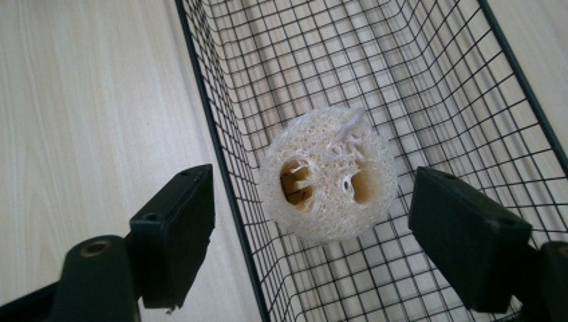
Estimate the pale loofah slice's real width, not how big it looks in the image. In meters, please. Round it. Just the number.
0.06
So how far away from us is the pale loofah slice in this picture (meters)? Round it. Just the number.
0.13
